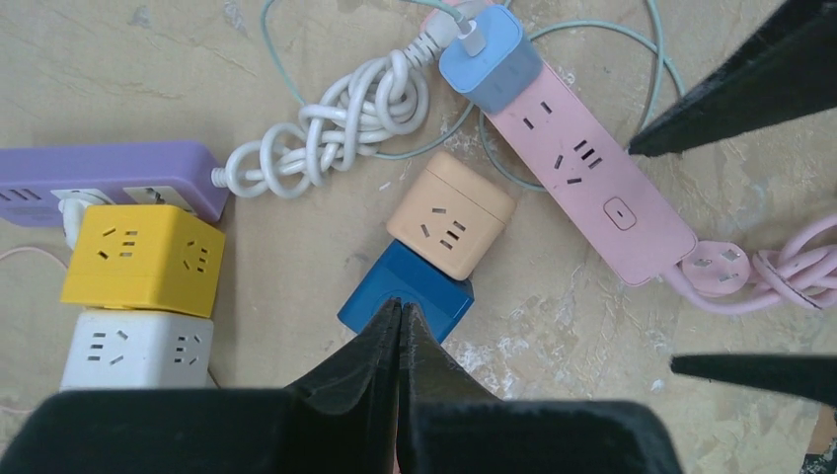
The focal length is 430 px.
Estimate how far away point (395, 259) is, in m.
0.245
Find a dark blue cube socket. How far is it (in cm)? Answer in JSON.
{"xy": [402, 276], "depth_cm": 24.4}
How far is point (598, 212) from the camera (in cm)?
23.4
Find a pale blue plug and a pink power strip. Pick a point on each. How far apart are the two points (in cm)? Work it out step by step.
Pale blue plug: pixel (490, 76), depth ≈ 20.6 cm
Pink power strip: pixel (585, 170), depth ≈ 23.4 cm
Gap across the image ≈ 7.1 cm
Depth gap = 23.4 − 20.6 = 2.8 cm
Distance = √(gap across the image² + depth gap²) = √(7.1² + 2.8²) = 7.6 cm
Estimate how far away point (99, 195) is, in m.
0.270
